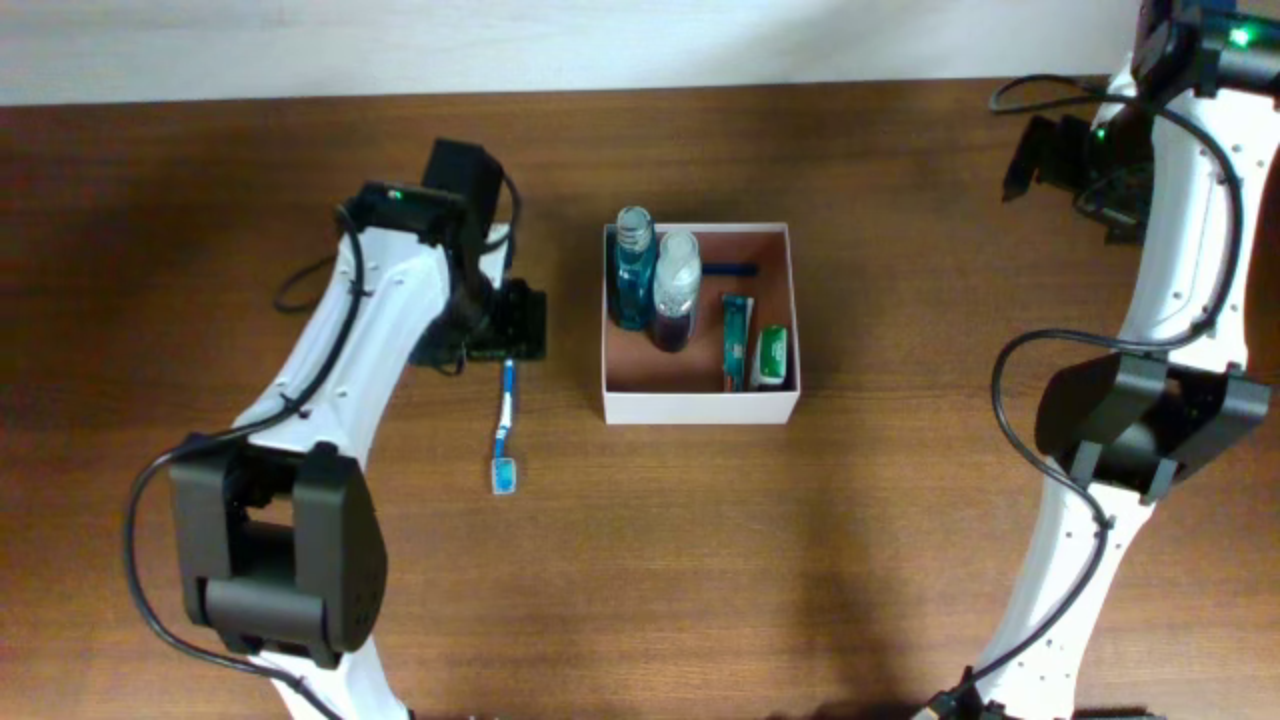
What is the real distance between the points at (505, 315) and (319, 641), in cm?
34.7
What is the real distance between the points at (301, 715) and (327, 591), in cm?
16.3
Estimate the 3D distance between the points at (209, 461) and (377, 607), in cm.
13.2
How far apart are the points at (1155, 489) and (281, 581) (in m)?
0.552
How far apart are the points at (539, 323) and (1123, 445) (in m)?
0.457
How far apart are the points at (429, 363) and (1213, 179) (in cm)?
60.1
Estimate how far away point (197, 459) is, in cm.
46.1
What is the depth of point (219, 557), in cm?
47.4
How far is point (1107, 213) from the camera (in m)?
0.753
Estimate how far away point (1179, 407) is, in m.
0.611
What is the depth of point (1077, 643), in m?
0.656
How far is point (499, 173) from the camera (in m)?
0.724
